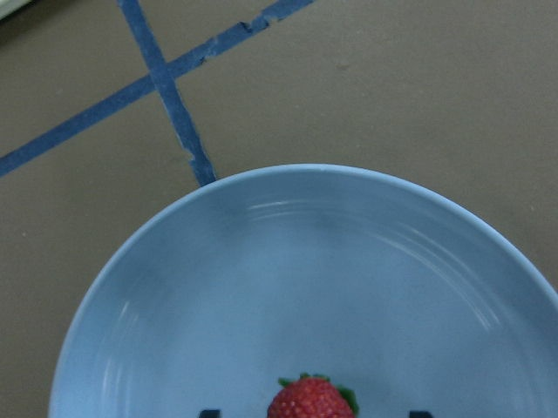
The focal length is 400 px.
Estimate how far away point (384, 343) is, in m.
0.160
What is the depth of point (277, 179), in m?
0.157
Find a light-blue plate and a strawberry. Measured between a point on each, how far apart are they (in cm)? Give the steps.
Light-blue plate: at (345, 273), depth ≈ 16.6 cm
Strawberry: at (310, 396), depth ≈ 14.3 cm
Offset across the image ≈ 4.3 cm
Depth offset = 16.6 - 14.3 = 2.3 cm
Total distance = sqrt(offset across the image^2 + depth offset^2) = sqrt(4.3^2 + 2.3^2) = 4.9 cm
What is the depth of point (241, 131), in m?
0.188
